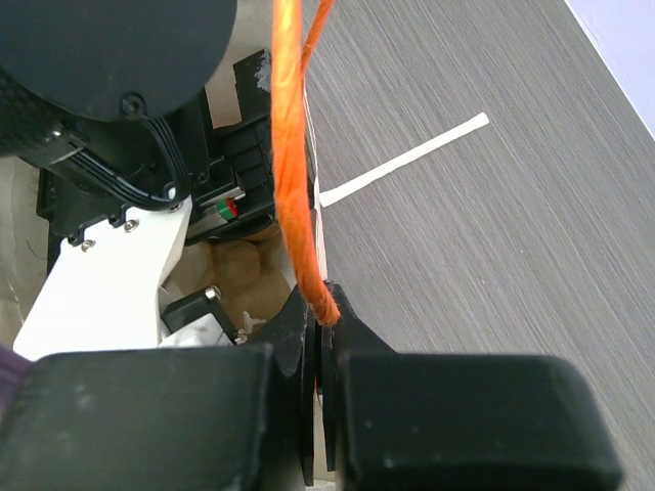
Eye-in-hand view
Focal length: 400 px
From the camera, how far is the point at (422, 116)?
478 mm
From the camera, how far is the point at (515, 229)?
468 mm
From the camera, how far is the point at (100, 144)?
148 mm
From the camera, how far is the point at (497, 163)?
483 mm
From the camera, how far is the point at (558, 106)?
517 mm
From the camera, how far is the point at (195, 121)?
178 mm
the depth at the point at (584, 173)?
503 mm
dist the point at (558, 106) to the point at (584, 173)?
94 mm
